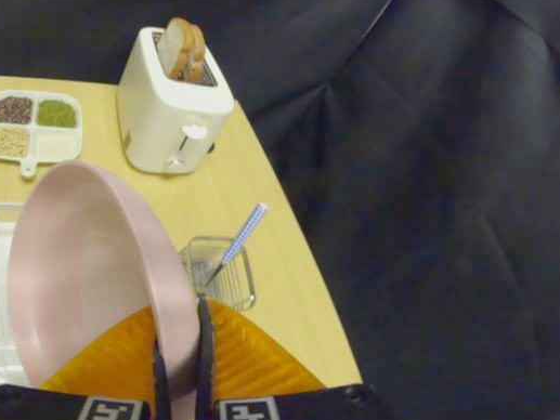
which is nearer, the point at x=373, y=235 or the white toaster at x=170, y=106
The white toaster at x=170, y=106.
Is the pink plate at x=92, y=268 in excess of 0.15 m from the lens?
Yes.
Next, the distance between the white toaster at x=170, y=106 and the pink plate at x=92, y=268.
0.288 m.
